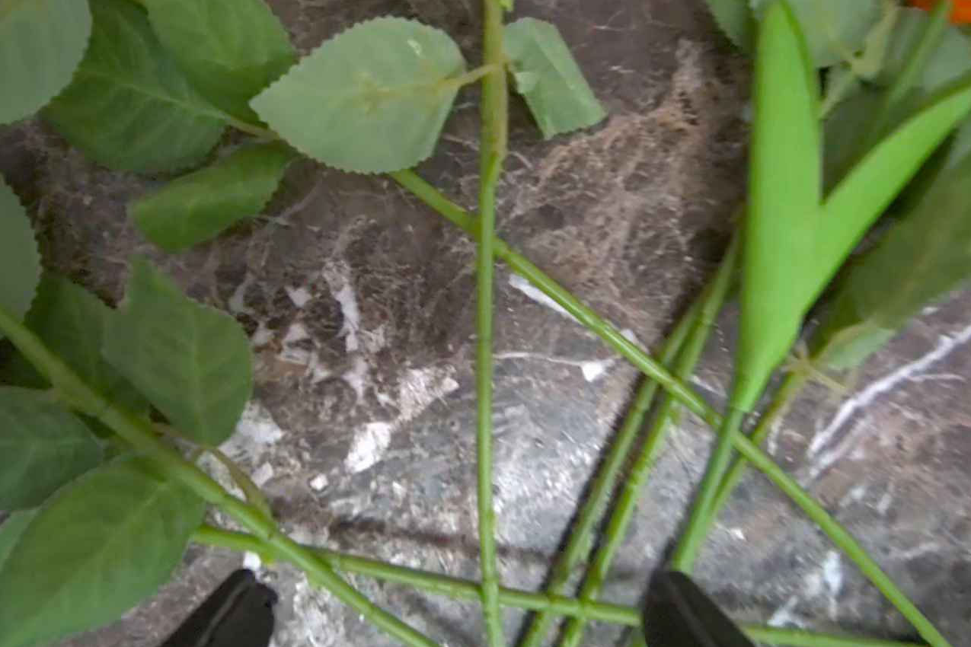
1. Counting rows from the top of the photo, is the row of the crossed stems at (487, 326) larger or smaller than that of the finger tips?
Smaller.
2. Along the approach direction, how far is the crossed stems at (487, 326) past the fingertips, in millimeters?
About 68 millimeters.
